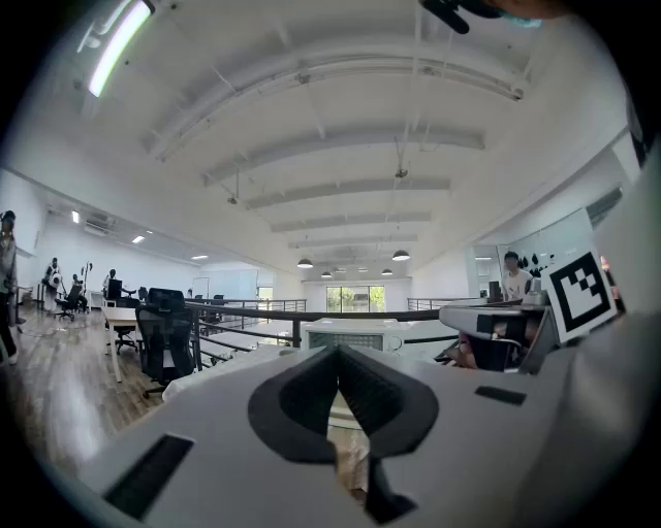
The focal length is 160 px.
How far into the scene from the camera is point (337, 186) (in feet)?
11.40

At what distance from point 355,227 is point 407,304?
3744 mm

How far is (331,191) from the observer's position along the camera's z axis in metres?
3.55

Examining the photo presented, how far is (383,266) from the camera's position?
632.2 cm

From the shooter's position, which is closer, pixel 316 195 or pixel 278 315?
pixel 278 315

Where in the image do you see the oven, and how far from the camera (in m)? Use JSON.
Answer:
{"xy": [349, 336], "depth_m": 0.591}

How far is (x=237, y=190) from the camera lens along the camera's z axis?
2685mm

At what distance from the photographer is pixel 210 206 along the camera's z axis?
3.10 m

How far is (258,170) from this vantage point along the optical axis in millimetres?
2795

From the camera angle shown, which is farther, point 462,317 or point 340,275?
point 340,275

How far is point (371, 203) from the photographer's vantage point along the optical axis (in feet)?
13.19

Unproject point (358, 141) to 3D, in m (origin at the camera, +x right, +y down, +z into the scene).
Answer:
(0.419, -2.009, 2.098)

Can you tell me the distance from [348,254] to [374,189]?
10.540ft

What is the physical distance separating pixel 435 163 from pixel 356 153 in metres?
1.63

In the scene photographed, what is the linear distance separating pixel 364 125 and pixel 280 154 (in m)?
1.50

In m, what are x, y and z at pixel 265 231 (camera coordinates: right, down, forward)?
(-2.291, -1.193, 5.032)

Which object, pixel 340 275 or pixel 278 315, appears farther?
pixel 340 275

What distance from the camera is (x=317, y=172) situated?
3040 mm
